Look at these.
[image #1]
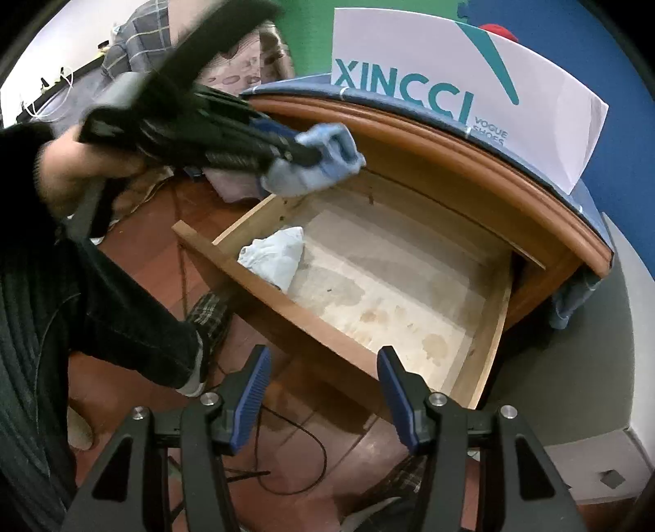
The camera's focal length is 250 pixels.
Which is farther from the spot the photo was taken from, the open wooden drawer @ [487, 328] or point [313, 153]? I think the open wooden drawer @ [487, 328].
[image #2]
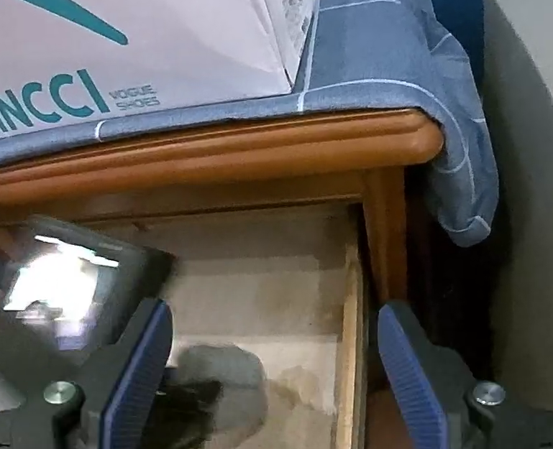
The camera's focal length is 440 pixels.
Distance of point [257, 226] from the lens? Somewhere near 19.0 in.
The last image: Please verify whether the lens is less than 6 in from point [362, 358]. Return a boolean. False
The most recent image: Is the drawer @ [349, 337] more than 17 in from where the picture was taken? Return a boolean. False
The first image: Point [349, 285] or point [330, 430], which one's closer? Pretty sure it's point [349, 285].
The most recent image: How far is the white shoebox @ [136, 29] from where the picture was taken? 8.6 in.
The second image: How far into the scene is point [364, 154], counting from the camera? 8.7 in, roughly.
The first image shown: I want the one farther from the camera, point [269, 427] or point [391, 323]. Point [269, 427] is the farther one.
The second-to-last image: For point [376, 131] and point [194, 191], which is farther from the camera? It's point [194, 191].
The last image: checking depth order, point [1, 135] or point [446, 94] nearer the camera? Point [446, 94], I think.
